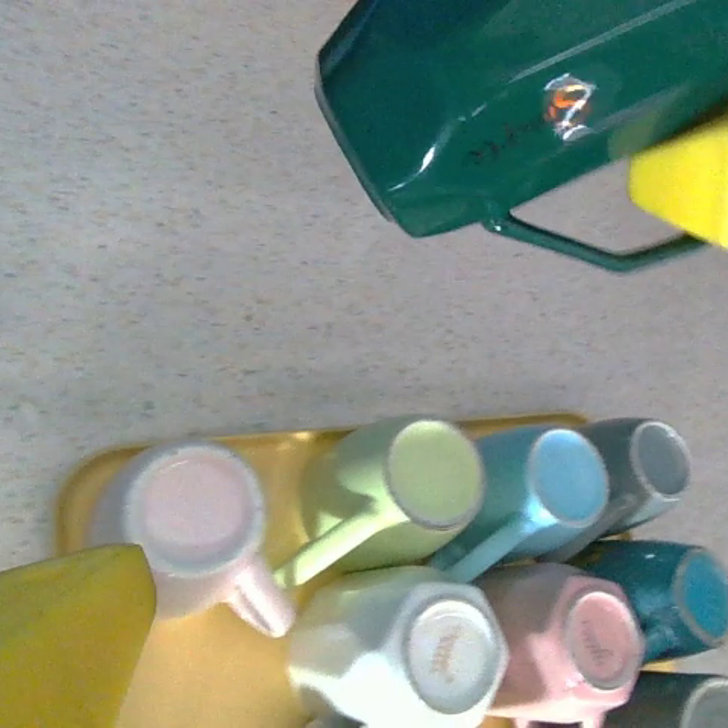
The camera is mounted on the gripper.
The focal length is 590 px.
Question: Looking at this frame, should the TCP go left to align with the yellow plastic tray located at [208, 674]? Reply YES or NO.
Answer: YES

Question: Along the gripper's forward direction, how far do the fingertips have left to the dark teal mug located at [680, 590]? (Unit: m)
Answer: 0.174 metres

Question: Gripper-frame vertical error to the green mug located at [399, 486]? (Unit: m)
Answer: down: 0.104 metres

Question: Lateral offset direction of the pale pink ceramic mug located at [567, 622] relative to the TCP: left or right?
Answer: right

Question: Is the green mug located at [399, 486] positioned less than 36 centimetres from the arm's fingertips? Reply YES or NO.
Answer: YES

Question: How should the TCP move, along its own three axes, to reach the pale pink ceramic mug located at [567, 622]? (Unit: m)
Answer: right: 0.060 metres, down: 0.166 metres, forward: 0.128 metres

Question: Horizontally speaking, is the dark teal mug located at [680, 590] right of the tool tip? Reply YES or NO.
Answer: YES

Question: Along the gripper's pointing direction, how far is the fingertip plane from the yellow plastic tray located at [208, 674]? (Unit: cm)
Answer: 12.5 centimetres

